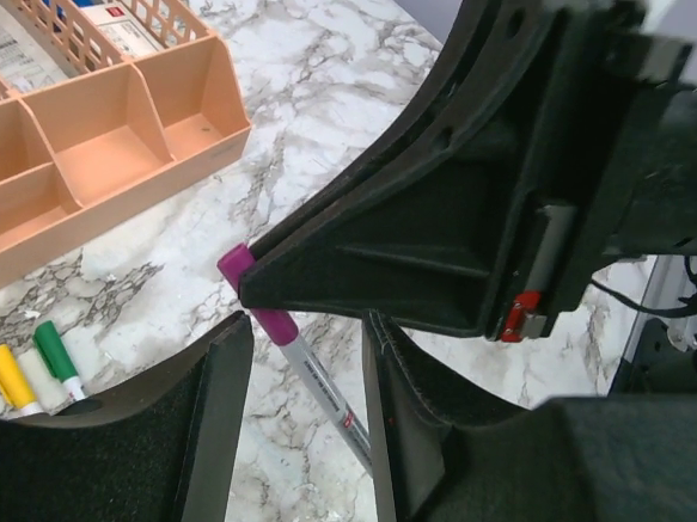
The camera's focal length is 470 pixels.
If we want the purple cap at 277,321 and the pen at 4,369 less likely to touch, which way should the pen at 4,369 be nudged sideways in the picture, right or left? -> left
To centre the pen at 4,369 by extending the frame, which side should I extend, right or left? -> left
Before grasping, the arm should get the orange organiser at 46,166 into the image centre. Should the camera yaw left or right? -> left
